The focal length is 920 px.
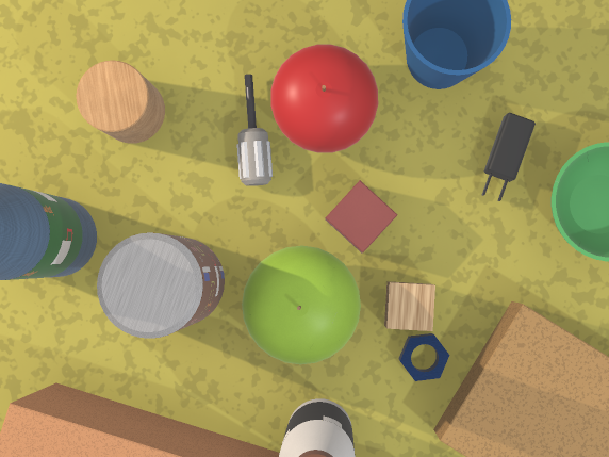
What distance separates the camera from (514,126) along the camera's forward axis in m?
0.676

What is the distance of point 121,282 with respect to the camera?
0.580 metres

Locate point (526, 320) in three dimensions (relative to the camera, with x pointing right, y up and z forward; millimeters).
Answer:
(157, -65, 647)

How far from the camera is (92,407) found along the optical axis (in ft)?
2.158

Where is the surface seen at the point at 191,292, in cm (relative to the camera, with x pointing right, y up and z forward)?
(-7.0, -4.0, 57.9)

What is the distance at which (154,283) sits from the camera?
58.0cm

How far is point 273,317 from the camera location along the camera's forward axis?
624 millimetres

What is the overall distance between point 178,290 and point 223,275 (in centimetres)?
11.1

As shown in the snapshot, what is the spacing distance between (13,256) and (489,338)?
34.6cm

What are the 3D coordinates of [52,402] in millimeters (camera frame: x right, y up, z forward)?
(-171, -118, 639)

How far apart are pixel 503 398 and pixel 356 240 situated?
153mm

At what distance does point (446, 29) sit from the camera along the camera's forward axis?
0.697 meters

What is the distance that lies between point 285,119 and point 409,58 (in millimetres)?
96

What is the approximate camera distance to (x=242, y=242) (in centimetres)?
70.1

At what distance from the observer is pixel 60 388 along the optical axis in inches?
27.06

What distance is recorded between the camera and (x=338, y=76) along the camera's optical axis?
2.076 feet
